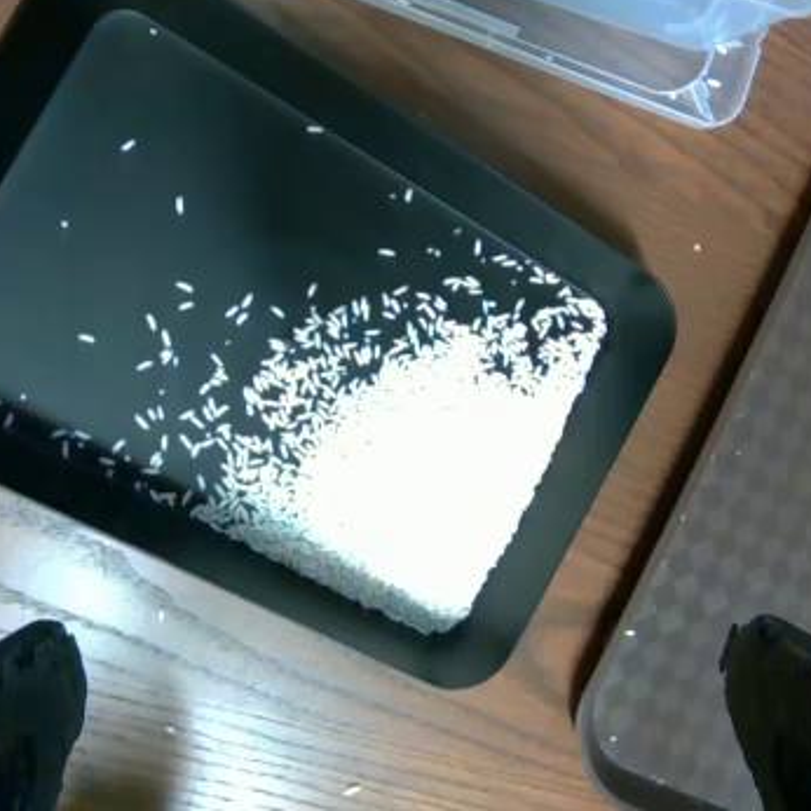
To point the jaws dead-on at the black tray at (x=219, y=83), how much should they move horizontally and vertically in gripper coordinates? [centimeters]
It's 7.3 centimeters to the left and 4.9 centimeters up in the gripper's frame.
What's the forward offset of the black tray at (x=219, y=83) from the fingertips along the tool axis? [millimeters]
About 258 millimeters along the axis.
